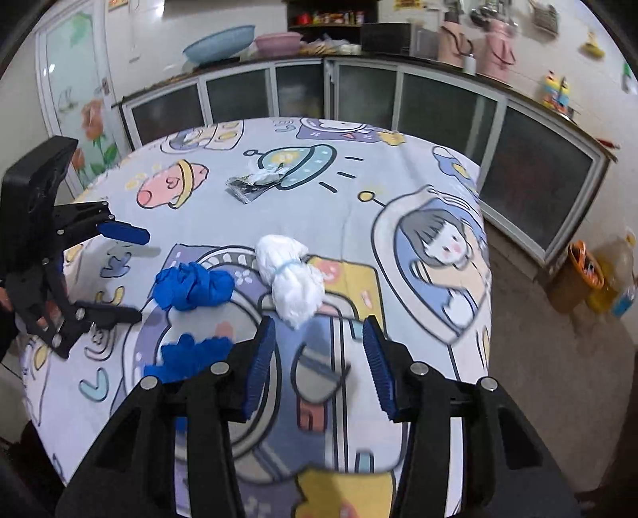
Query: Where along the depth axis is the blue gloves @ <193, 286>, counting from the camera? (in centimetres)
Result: 19.1 cm
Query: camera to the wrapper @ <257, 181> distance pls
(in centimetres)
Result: 31.7 cm
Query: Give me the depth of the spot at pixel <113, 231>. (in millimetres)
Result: 178 mm
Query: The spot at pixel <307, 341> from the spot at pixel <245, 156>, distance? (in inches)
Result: 14.5 in
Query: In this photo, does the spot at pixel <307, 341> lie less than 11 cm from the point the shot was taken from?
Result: no
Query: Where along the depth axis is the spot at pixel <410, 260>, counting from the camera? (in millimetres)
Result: 239 mm
